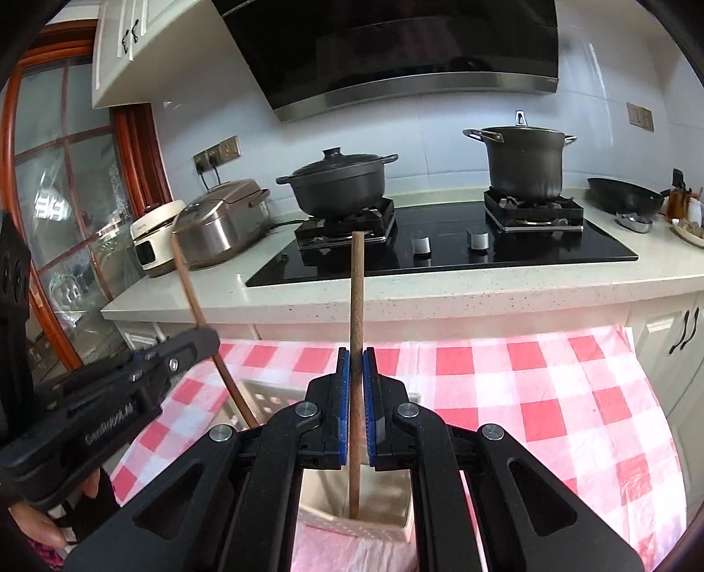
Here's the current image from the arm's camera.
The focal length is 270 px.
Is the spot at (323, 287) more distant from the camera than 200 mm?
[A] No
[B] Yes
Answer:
B
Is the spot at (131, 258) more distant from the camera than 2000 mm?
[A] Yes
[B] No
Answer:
B
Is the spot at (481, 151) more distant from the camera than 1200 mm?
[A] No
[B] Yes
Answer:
A
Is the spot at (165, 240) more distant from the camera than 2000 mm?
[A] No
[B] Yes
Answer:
A
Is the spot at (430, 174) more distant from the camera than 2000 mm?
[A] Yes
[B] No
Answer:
B
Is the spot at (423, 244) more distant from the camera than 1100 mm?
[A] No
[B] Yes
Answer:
A
